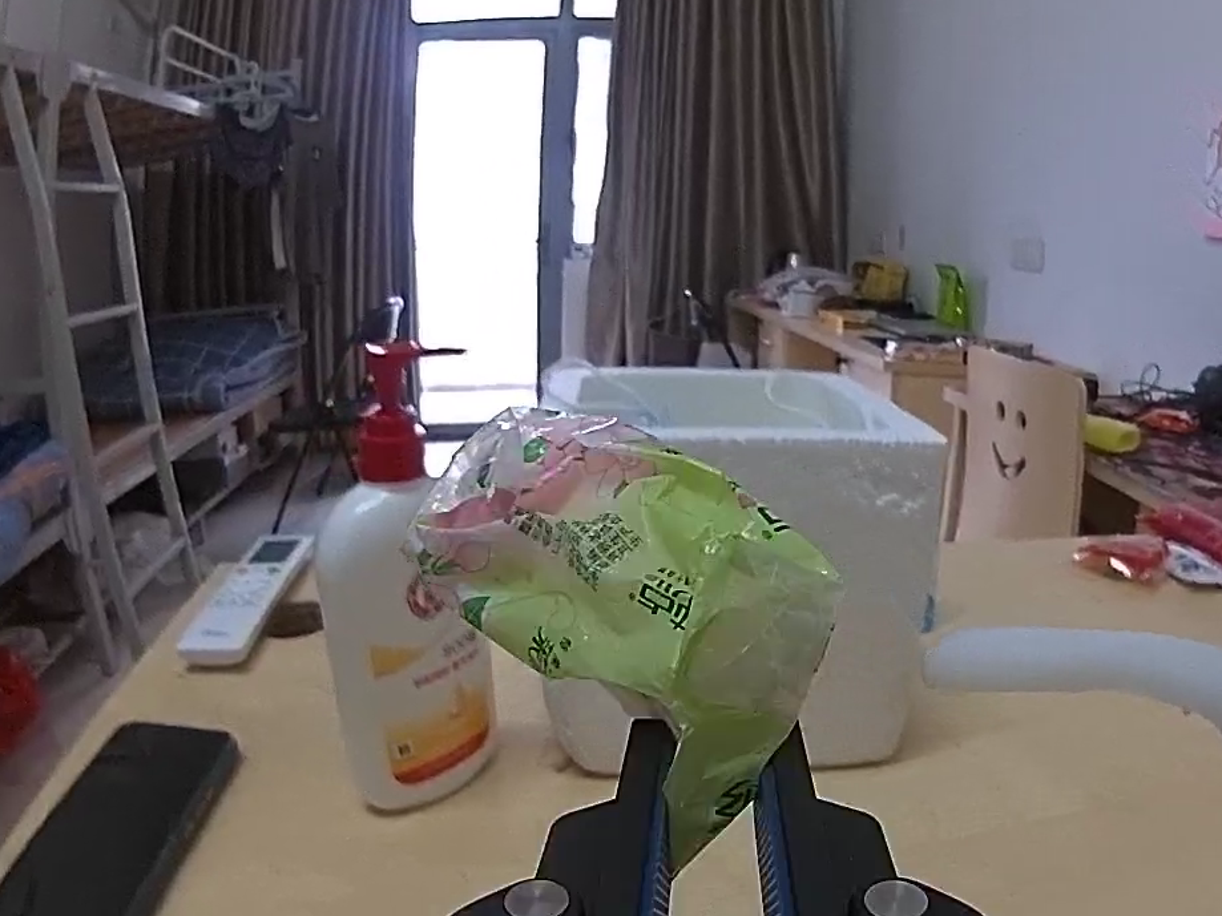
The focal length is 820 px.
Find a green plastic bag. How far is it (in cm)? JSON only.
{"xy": [605, 556], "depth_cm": 11.5}
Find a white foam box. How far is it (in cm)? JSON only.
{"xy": [819, 448], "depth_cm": 32.6}
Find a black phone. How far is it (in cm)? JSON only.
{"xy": [73, 904], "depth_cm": 22.7}
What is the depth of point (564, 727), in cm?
36.1
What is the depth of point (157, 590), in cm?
205.5
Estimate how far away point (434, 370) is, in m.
3.757
